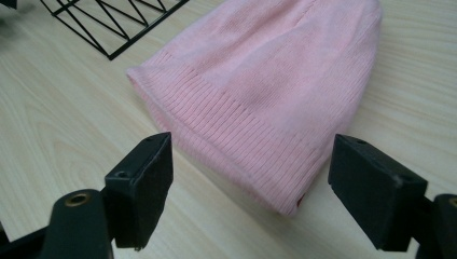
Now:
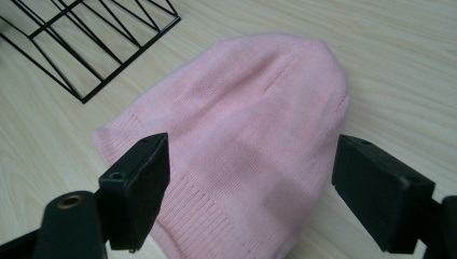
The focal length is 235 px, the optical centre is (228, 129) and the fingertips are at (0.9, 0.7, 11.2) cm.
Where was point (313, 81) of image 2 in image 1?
[341, 11]
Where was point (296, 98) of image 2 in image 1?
[326, 26]
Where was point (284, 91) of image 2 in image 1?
[314, 20]
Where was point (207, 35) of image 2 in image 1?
out of view
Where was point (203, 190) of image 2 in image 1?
[244, 104]
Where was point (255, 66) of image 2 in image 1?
[286, 1]
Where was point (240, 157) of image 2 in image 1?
[279, 72]
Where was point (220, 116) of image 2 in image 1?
[252, 48]
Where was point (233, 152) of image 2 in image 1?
[272, 68]
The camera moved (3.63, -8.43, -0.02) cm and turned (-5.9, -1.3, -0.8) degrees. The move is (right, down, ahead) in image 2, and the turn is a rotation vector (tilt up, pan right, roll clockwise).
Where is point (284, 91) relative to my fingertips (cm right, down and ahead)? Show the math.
In image 1: (314, 20)
Lens distortion: small
With the camera's turn undone = (314, 20) rotated by (5.9, 1.3, 0.8) degrees = (327, -11)
Parallax in y = -11 - 91 = -102 px
Pixels from centre = -11 - 129 = -140 px
Depth = (focal length * move down - pixels from centre * move ahead) / parallax = (235 * (-8.43) - (-140) * (-0.02)) / (-102) = (-1981.05 - 2.8) / (-102) = -1983.85 / (-102) = 19.4 cm
Right of the camera = (x - centre x) * depth / focal length = (284 - 228) * 19.4 / 235 = 4.6 cm
Down from the camera = (y - centre y) * depth / focal length = (91 - 129) * 19.4 / 235 = -3.1 cm
Offset = (right, down, depth) - fingertips = (4.6, -3.1, 19.4) - (0.9, 0.7, 11.2) = (3.7, -3.8, 8.2) cm
Between the fingers? no
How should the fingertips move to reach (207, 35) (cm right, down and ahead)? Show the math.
In image 1: out of view, so can't triangulate
Depth ~ 28.2 cm
Right of the camera = (x - centre x) * depth / focal length = (207 - 228) * 28.2 / 235 = -2.5 cm
Down from the camera = (y - centre y) * depth / focal length = (35 - 129) * 28.2 / 235 = -11.3 cm
Offset = (right, down, depth) - fingertips = (-2.5, -11.3, 28.2) - (0.9, 0.7, 11.2) = (-3.4, -12.0, 17.0) cm
Between the fingers? no
